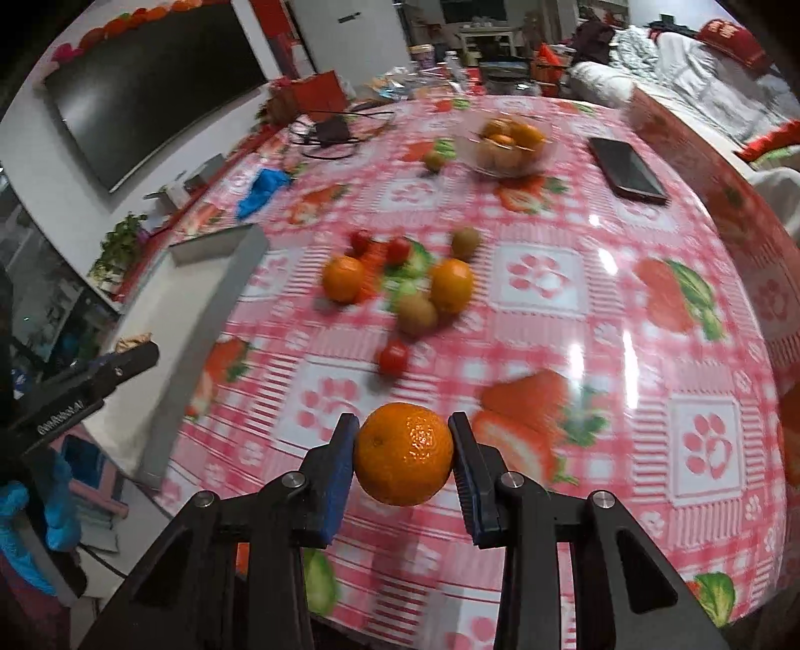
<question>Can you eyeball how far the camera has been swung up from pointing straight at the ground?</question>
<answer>38 degrees.</answer>
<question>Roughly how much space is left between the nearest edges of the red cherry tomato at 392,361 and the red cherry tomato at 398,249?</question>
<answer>3 inches.</answer>
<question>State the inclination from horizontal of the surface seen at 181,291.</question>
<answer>1 degree.</answer>
